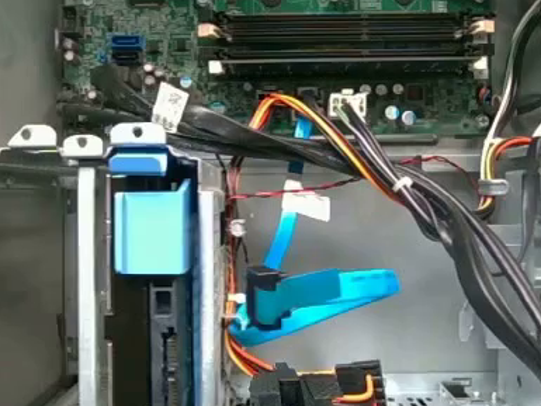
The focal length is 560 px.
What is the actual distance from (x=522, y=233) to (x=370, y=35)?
13.3cm

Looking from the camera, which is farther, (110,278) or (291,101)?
(291,101)

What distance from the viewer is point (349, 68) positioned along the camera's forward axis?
0.293 m

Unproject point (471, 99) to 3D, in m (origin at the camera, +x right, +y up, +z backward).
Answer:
(0.113, 0.059, -0.315)

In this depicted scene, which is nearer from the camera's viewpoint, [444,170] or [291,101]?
[291,101]

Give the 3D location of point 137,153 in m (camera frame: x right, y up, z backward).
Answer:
(-0.042, 0.016, -0.174)

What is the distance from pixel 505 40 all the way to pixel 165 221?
0.244 meters

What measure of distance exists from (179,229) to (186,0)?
0.186 meters

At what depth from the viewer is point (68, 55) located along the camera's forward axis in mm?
303

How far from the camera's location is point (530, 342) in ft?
0.683

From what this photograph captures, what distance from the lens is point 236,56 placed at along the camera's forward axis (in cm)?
30.2

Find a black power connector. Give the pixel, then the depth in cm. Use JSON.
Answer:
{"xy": [354, 381], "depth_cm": 18.6}

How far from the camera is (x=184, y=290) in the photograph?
18.7 centimetres

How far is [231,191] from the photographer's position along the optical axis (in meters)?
0.260

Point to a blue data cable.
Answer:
[326,294]

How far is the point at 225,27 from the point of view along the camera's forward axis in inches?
11.79

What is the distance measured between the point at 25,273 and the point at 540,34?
1.015 ft

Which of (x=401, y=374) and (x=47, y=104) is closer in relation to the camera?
(x=47, y=104)

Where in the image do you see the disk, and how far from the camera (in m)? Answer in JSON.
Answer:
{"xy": [145, 364], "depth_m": 0.181}

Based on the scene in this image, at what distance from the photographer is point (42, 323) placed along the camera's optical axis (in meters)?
0.290
